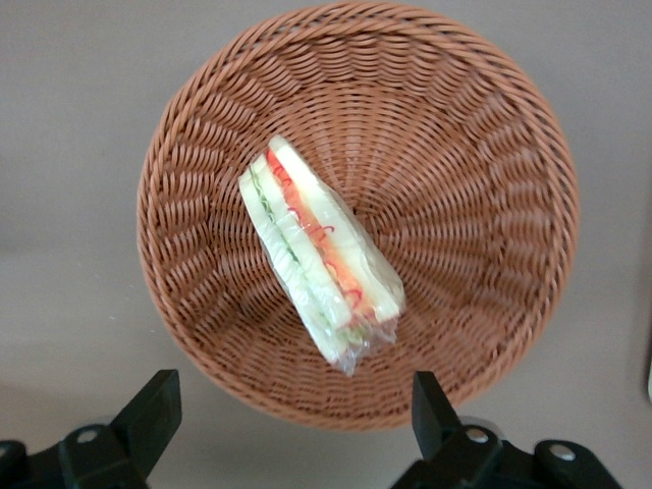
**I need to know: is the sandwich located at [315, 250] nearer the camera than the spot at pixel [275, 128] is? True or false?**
true

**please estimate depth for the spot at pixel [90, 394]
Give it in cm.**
approximately 36.2 cm

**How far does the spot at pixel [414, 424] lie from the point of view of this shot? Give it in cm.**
approximately 14.2 cm

